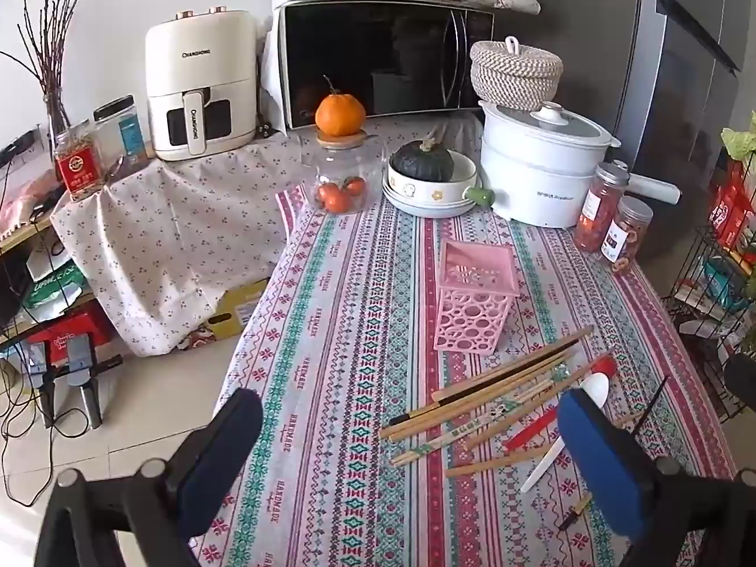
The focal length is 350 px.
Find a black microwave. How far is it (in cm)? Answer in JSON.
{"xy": [396, 52], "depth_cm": 56.0}
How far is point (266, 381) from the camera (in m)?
0.339
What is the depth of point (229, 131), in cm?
55.7
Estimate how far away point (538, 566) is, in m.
0.207
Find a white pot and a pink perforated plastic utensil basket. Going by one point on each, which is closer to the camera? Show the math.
White pot: pixel (539, 158), depth ≈ 47.4 cm
Pink perforated plastic utensil basket: pixel (476, 318), depth ≈ 34.2 cm
Comparison: 34.2 < 47.4
Answer: pink perforated plastic utensil basket
